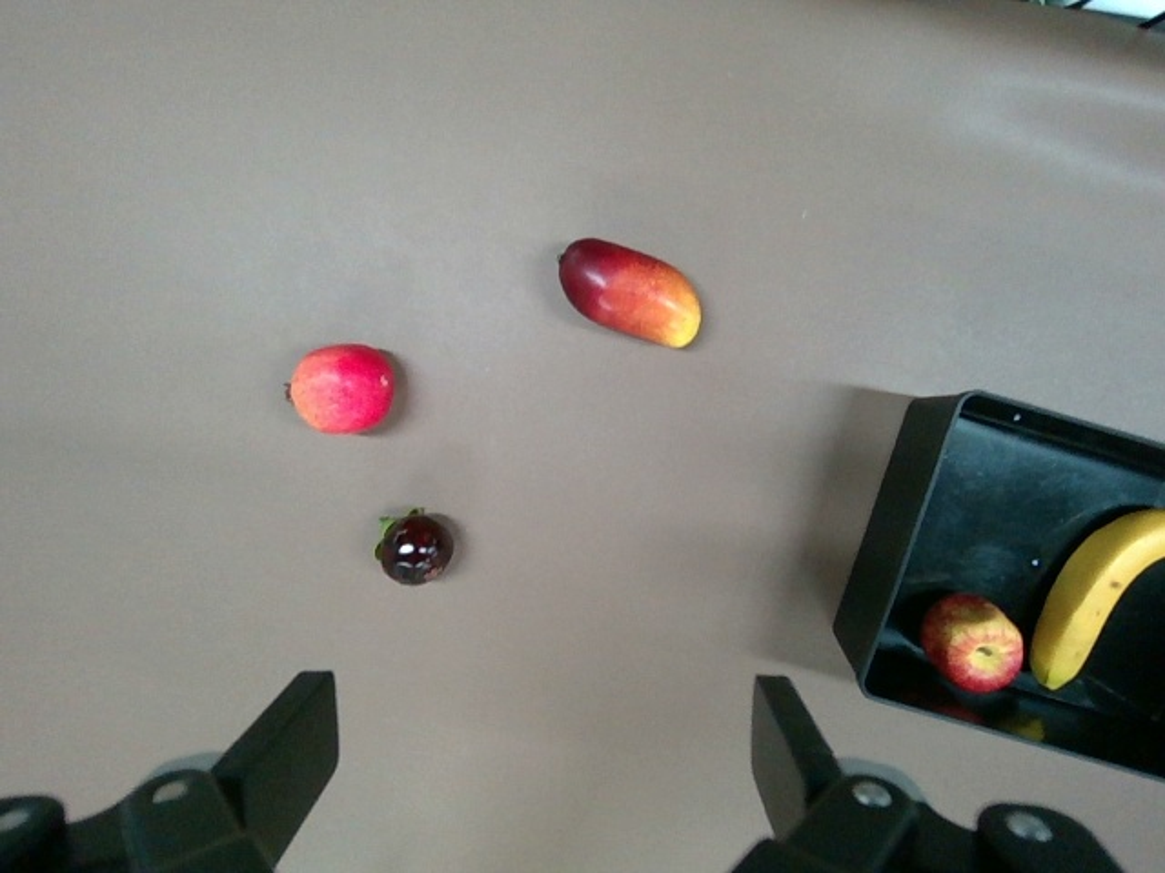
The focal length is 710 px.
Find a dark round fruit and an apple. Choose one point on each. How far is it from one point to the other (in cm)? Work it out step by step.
Dark round fruit: pixel (415, 546), depth ≈ 58.0 cm
Apple: pixel (971, 641), depth ≈ 55.3 cm
Offset in the image plane ≈ 45.0 cm
Depth offset = 58.0 − 55.3 = 2.7 cm
Total distance = √(offset in the image plane² + depth offset²) = √(45.0² + 2.7²) = 45.1 cm
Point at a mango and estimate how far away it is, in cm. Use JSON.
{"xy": [630, 293], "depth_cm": 54.0}
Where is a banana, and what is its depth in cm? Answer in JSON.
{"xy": [1098, 595], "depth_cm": 56.4}
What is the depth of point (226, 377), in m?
0.616
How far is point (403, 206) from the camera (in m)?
0.593
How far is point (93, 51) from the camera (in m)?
0.585
